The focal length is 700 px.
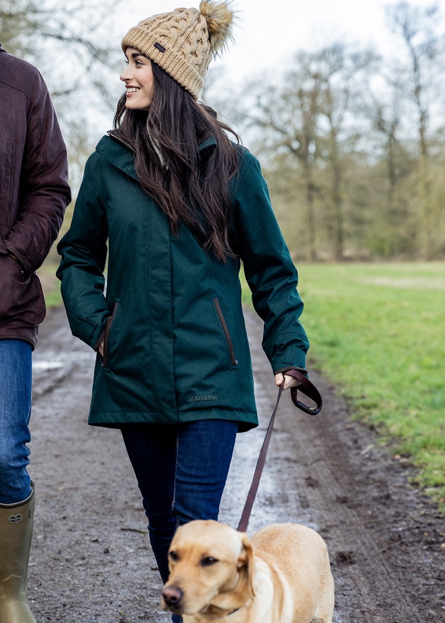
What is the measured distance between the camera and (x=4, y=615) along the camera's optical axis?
2893 millimetres

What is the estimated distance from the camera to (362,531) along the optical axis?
4.34 meters

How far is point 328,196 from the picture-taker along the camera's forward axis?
136ft

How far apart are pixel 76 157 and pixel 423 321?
10.4 meters

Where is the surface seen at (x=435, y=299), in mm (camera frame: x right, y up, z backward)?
(5634, 311, -18515)

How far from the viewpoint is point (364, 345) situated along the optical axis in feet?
37.7

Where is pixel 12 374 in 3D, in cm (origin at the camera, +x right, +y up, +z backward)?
(-83, -25, -276)

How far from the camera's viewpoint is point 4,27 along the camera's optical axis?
54.3 feet

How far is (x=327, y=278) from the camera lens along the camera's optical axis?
1111 inches

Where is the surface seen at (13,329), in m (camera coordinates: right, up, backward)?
(-0.84, -0.07, -2.81)

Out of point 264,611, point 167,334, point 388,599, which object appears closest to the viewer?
point 264,611

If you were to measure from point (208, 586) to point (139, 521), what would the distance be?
2.76 metres

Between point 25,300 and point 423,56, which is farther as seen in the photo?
point 423,56

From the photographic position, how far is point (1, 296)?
9.12 feet

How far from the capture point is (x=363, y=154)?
40.4 metres

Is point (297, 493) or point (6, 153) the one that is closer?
point (6, 153)

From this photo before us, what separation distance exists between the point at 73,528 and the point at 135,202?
2.58 metres

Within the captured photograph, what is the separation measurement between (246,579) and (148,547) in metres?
2.29

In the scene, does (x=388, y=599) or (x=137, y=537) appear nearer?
(x=388, y=599)

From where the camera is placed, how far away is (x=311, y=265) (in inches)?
1565

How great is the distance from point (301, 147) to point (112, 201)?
39019 millimetres

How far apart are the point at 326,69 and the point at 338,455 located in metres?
35.3

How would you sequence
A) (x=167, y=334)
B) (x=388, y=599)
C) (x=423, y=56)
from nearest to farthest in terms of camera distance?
(x=167, y=334) → (x=388, y=599) → (x=423, y=56)
